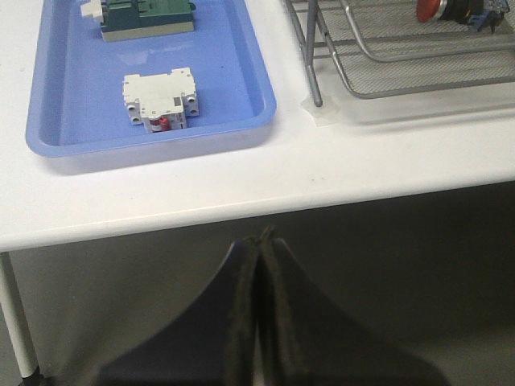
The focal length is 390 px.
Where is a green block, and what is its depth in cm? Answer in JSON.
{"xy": [149, 18], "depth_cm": 50.5}
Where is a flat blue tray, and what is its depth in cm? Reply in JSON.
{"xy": [72, 88], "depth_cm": 47.1}
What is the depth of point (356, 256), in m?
1.10
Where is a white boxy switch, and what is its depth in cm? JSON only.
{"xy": [158, 99], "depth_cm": 41.6}
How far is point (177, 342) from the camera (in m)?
0.06
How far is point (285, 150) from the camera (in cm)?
43.1
